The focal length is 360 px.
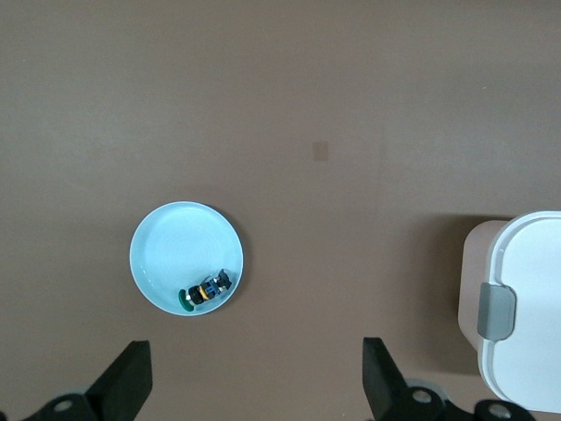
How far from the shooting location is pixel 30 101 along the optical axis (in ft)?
1.939

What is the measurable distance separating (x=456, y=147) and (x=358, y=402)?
0.438m

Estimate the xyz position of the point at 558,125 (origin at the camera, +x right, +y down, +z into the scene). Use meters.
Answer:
(0.419, -0.128, 0.534)

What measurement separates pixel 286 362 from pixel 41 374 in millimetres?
430

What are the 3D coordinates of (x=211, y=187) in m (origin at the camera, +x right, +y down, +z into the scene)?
(-0.110, -0.036, 0.579)

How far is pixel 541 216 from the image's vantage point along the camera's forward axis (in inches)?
15.94

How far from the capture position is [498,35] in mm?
532

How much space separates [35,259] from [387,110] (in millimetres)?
631

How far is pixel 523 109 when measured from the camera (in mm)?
536

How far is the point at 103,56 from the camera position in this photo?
0.577 m

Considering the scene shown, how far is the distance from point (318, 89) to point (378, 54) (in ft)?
0.345

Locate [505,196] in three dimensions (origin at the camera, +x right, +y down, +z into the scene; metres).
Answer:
(0.346, -0.022, 0.547)

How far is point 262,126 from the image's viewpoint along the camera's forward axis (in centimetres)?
56.6

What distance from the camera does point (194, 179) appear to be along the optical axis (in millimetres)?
580

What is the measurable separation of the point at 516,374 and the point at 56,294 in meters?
0.690

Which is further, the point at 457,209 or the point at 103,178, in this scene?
the point at 103,178

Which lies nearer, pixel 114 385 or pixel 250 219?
pixel 114 385

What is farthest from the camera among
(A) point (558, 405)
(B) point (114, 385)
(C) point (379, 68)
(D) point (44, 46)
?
(D) point (44, 46)

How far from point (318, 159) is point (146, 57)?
1.046 ft

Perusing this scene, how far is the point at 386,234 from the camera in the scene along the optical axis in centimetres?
56.4

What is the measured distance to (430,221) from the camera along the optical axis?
558 mm

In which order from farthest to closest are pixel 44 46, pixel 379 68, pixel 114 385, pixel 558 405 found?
pixel 44 46
pixel 379 68
pixel 558 405
pixel 114 385

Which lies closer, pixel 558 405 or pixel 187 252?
pixel 558 405
